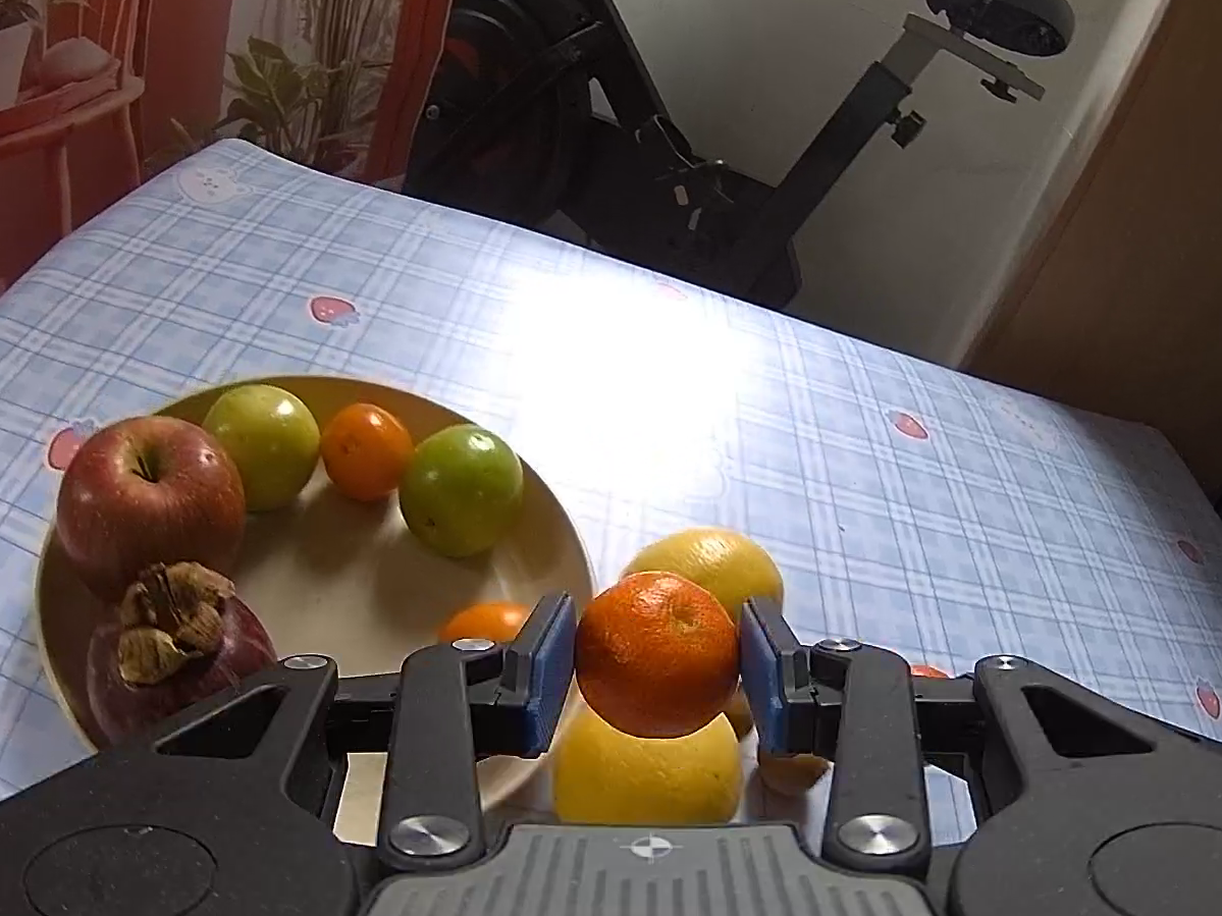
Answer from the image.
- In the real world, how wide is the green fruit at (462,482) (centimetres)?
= 4.3
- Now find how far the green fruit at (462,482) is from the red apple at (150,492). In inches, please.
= 4.2
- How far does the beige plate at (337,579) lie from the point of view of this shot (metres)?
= 0.250
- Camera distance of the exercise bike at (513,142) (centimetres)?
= 114.3
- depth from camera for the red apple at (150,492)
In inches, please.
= 7.3
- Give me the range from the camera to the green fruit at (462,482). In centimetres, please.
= 25.8
